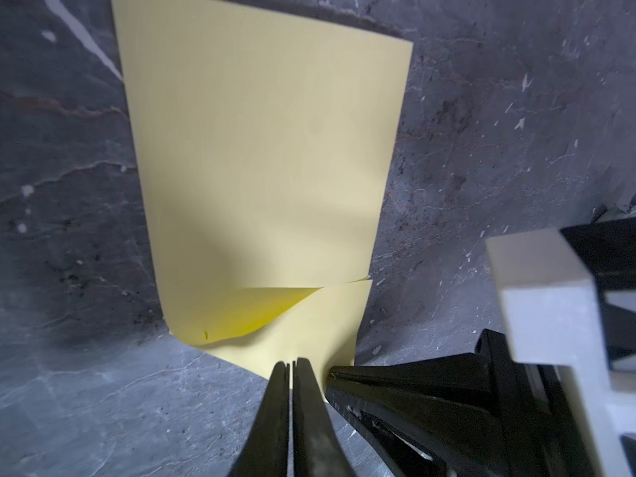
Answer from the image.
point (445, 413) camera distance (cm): 12.3
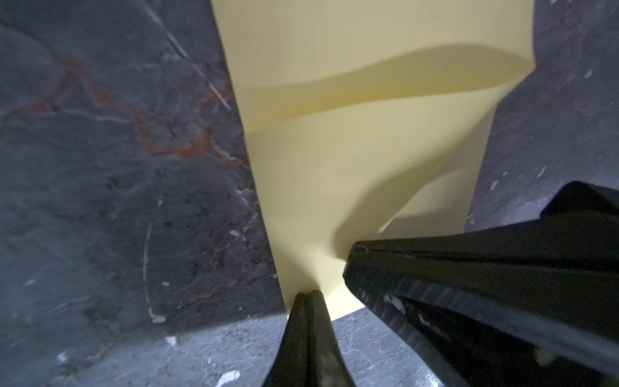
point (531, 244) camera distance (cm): 6.2
